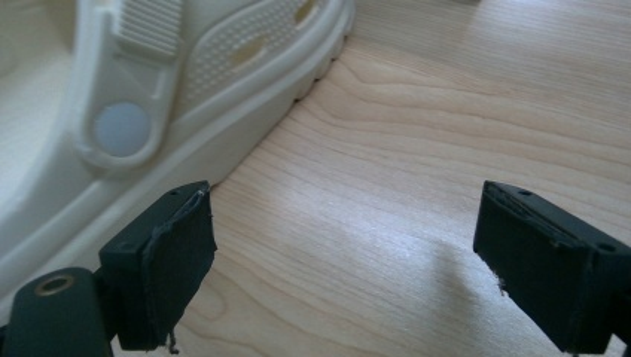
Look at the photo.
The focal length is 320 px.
[INFO] 3D distance between the surface at (372,54) and the surface at (335,302): 12 centimeters
[INFO] range the surface at (326,317) to the surface at (539,336): 7 centimeters
[INFO] 3D dist the surface at (262,225) to the surface at (482,332): 9 centimeters
[INFO] estimated depth of the surface at (326,317): 11 centimeters
